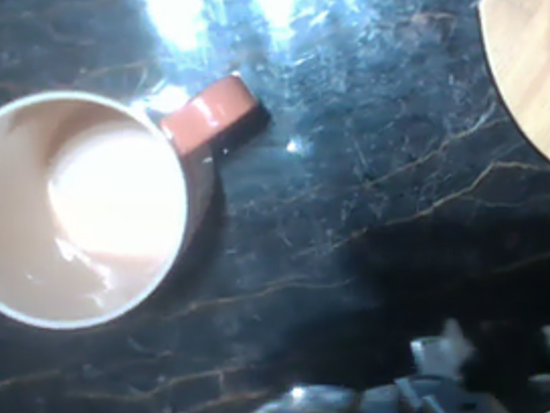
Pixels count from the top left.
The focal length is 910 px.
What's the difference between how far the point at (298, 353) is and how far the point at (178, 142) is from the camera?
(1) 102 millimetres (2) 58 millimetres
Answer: 1
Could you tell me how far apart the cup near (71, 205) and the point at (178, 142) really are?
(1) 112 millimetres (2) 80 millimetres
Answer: 1
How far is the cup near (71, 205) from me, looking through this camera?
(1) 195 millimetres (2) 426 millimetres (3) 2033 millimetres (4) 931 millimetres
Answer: 2
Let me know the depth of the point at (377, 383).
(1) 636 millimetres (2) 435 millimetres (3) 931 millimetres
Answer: 2
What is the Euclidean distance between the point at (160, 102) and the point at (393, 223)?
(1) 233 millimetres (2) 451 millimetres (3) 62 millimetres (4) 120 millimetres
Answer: 4
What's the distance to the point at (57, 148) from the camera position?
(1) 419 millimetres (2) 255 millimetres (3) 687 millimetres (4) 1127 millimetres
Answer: 1
